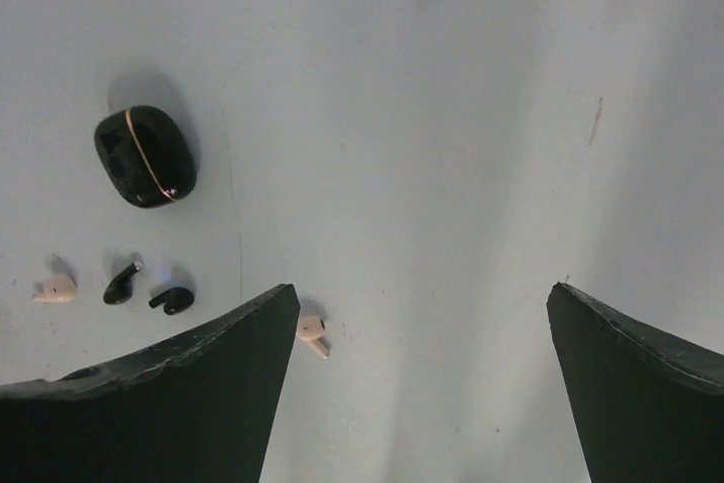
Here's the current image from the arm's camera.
Question: If the camera image is displayed rotated a half-turn, which side, right or left, would the cream earbud at 312,326 be on relative to the black earbud at 120,289? Answer in JSON.
Answer: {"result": "left"}

Question: After mirroring the image horizontally, which of the two has the larger x coordinate, the cream earbud at 312,326 or the black earbud at 120,289? Answer in JSON.
Answer: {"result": "the black earbud"}

